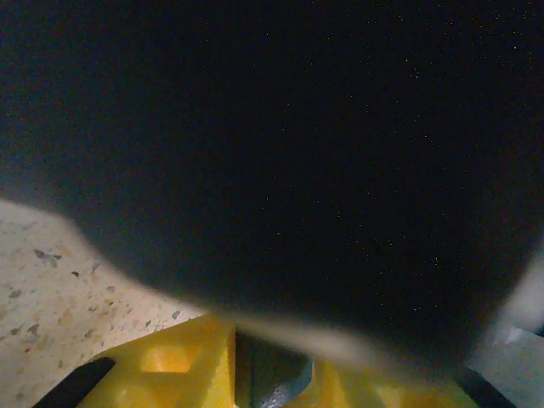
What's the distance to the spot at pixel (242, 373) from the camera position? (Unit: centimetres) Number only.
8.6
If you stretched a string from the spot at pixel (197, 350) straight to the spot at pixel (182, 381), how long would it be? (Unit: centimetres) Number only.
1.2
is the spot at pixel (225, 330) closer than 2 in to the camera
No
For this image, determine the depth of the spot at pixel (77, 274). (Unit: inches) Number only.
3.2
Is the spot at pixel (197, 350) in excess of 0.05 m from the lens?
Yes
